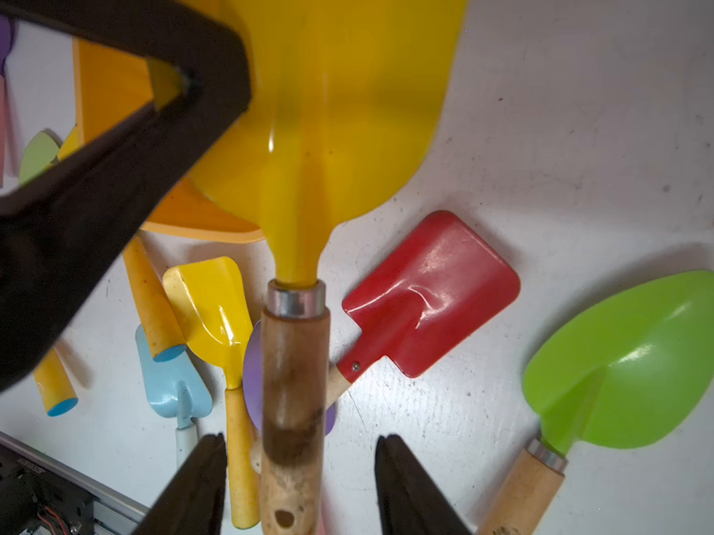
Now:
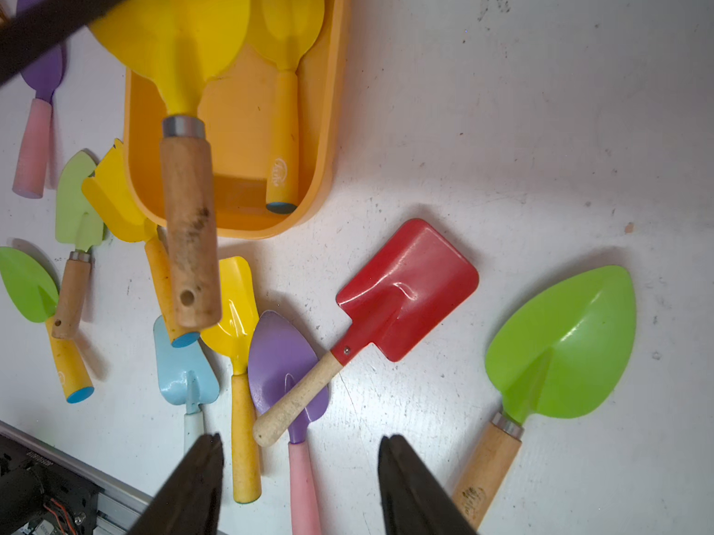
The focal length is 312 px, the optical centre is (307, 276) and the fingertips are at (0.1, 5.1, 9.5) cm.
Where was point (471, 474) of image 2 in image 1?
[503, 511]
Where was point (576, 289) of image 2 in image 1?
[647, 300]
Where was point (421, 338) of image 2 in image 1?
[444, 352]
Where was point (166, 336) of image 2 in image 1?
[148, 350]
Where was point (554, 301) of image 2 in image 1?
[615, 313]
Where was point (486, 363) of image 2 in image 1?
[523, 382]
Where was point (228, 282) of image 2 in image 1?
[215, 284]
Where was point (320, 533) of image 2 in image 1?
out of view
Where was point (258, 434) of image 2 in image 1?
[255, 460]
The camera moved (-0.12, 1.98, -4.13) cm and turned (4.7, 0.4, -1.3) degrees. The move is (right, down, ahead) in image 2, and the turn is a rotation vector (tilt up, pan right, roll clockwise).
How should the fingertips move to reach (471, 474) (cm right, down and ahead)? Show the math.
Match in image 1: (503, 511)
Lens distortion: small
Corrected for the turn = (503, 511) rotated by (-4.7, -0.4, 1.3) degrees = (508, 557)
Parallax in y = 557 - 474 = 83 px
Pixels from centre = 557 - 276 = 281 px
Depth = (focal length * move down - pixels from centre * move ahead) / parallax = (312 * 1.98 - 281 * (-4.13)) / 83 = (617.76 - (-1160.53)) / 83 = 1778.29 / 83 = 21.4 cm
Right of the camera ≈ 11.3 cm
Down from the camera ≈ 12.7 cm
Offset = (right, down, depth) - fingertips = (11.3, 12.7, 21.4) - (0.1, 5.1, 9.5) = (11.2, 7.6, 11.9) cm
Would closing now pinch that exact spot? no
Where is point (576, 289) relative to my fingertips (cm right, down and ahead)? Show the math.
Match in image 1: (647, 300)
Lens distortion: small
Corrected for the turn = (647, 300) rotated by (-4.7, -0.4, 1.3) degrees = (645, 333)
Parallax in x = 645 - 576 = 69 px
Pixels from centre = 645 - 307 = 338 px
Depth = (focal length * move right - pixels from centre * move ahead) / parallax = (312 * (-0.12) - 338 * (-4.13)) / 69 = (-37.44 - (-1395.94)) / 69 = 1358.5 / 69 = 19.7 cm
Right of the camera = (x - centre x) * depth / focal length = (576 - 307) * 19.7 / 312 = 17.0 cm
Down from the camera = (y - centre y) * depth / focal length = (289 - 276) * 19.7 / 312 = 0.8 cm
Offset = (right, down, depth) - fingertips = (17.0, 0.8, 19.7) - (0.1, 5.1, 9.5) = (16.9, -4.3, 10.2) cm
Would closing now pinch that exact spot? no
